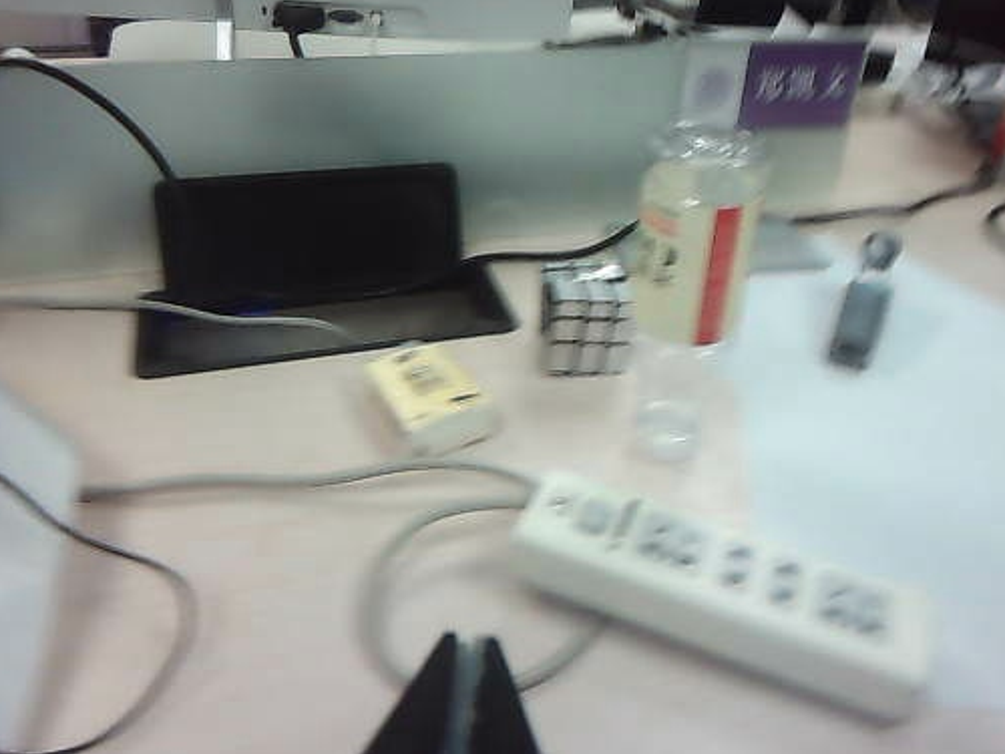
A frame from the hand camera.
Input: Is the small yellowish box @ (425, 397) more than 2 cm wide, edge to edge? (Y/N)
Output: Y
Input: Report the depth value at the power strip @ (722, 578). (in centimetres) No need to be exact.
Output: 43 cm
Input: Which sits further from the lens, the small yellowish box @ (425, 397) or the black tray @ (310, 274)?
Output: the black tray
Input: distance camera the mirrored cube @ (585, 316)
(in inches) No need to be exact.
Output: 24 in
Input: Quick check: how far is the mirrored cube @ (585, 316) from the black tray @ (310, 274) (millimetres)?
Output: 230 mm
